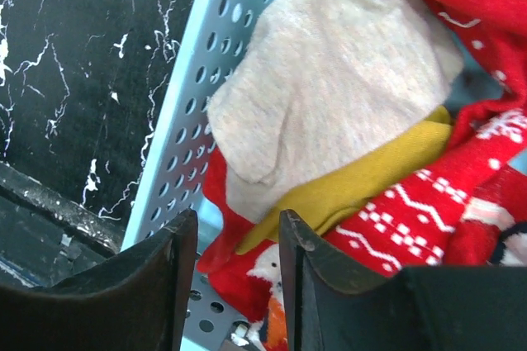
[INFO] the beige sock at 338,80 approach depth from fingertips: 6 cm
[INFO] TCP lateral offset to the beige sock at 338,80: 5 cm to the right
